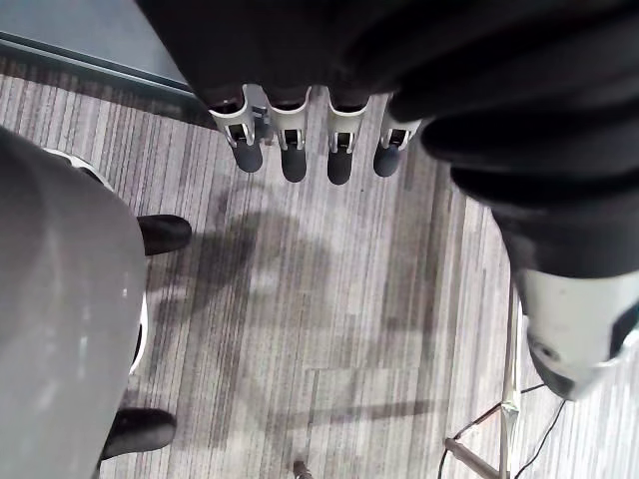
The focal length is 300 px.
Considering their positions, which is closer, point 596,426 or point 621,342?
point 621,342

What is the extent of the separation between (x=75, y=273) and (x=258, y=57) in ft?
0.427

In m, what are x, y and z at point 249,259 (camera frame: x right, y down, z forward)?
(-0.156, 0.022, 0.592)

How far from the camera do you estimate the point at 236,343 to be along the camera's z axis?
1.909 feet

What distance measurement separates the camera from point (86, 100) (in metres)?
0.492

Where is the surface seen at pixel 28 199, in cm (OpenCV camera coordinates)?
(-12.0, -2.0, 12.0)

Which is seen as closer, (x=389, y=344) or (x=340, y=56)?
(x=340, y=56)

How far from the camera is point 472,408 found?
815 millimetres

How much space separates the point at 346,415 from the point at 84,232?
667mm

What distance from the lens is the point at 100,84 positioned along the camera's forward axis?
1.636ft

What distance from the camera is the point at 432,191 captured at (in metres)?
0.766

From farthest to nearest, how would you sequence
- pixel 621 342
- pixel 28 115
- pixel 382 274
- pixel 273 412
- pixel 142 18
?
pixel 382 274, pixel 273 412, pixel 28 115, pixel 142 18, pixel 621 342

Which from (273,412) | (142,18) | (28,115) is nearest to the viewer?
(142,18)

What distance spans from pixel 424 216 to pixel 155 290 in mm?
609

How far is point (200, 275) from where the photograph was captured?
1.836 ft

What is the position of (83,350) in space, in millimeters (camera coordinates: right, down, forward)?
(-113, 47, 139)

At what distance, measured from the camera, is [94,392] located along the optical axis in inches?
5.85

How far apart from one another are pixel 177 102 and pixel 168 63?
0.449 feet

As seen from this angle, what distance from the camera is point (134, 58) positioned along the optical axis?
40.0 cm

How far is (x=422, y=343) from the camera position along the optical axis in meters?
0.750

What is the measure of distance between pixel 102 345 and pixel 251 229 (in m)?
0.454

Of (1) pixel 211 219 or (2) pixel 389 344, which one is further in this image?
(2) pixel 389 344

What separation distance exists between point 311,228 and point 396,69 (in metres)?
0.579
